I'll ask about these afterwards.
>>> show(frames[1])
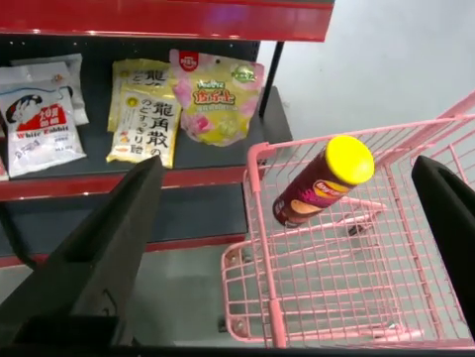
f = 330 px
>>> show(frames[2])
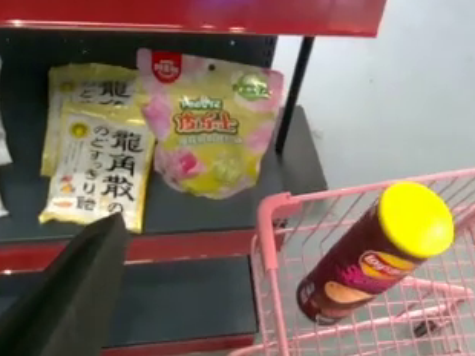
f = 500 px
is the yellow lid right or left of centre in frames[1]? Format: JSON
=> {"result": "right"}
